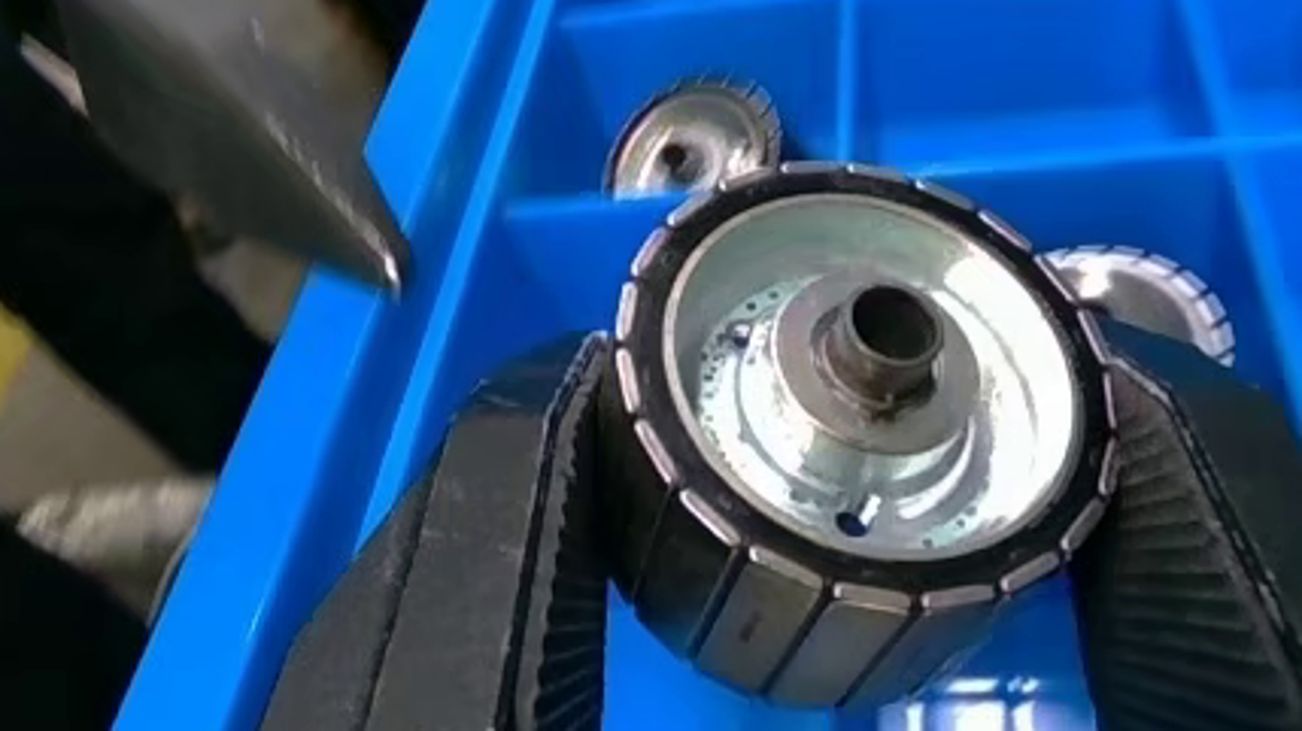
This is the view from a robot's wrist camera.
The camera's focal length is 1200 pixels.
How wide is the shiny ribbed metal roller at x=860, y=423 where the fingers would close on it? 3.5cm
